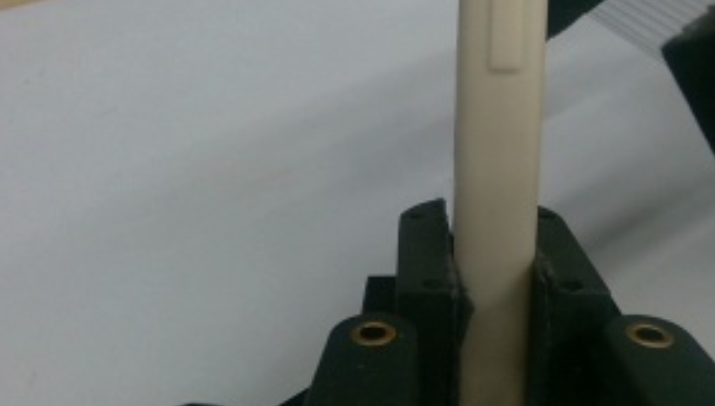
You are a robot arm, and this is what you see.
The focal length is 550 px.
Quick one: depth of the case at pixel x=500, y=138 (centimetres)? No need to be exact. 8 centimetres.
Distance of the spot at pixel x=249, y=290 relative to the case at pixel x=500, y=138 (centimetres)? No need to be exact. 15 centimetres.
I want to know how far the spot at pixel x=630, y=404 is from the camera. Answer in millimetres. 59 millimetres.
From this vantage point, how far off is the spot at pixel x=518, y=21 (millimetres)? 72 millimetres.
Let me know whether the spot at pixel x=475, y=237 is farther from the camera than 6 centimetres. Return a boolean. True
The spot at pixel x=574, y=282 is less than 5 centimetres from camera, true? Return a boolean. False
